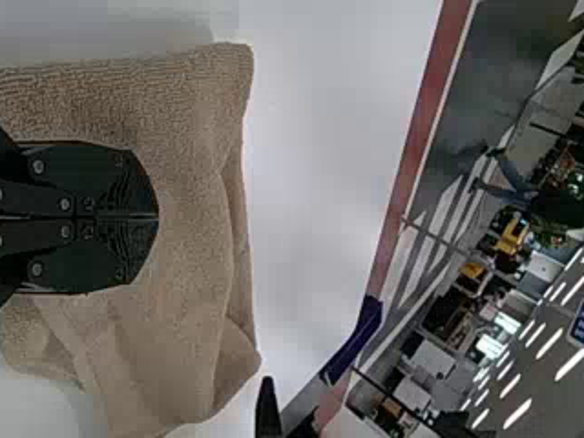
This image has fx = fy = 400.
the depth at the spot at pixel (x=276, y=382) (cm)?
~68.0cm
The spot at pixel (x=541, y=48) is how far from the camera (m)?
~4.502m
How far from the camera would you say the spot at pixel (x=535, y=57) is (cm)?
~444.9cm
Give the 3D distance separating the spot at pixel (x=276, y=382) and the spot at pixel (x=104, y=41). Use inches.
~24.1in
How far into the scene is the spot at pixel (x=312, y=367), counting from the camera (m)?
~0.812m
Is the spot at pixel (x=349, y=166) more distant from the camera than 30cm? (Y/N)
Y
